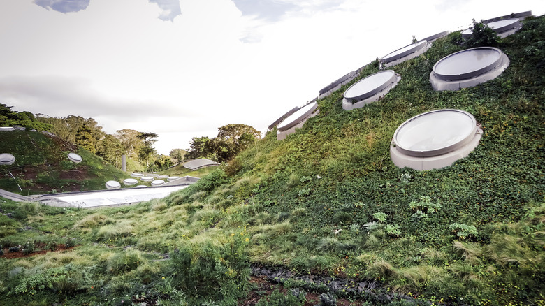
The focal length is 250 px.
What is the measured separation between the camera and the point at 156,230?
9.63m

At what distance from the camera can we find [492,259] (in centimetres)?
379

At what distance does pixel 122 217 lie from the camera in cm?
1286

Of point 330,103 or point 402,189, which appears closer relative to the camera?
point 402,189

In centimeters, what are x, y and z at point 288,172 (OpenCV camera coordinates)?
(65, 79, 978)

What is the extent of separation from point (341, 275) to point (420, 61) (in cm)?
1206

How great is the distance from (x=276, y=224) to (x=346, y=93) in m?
8.45

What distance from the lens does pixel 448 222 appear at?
490 cm

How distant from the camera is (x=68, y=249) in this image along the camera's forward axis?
852cm

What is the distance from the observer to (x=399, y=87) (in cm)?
1091

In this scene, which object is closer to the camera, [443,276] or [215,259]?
[443,276]

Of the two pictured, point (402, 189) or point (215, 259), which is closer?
point (215, 259)

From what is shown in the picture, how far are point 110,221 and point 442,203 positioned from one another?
13629mm

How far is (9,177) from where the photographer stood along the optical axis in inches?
871

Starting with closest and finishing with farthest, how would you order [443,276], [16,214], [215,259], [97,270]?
[443,276] < [215,259] < [97,270] < [16,214]

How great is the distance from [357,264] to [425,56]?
1209 centimetres

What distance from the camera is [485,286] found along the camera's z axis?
3332 millimetres

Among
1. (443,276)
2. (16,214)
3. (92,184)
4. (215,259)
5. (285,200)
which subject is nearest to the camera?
(443,276)

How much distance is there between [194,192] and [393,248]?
10591mm

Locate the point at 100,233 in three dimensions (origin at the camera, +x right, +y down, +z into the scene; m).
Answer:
(-6.90, 3.23, 9.91)

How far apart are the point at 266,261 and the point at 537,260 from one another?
426 cm

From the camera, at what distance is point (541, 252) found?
3445mm

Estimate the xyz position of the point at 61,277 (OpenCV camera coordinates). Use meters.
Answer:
(-4.22, 2.48, 4.95)
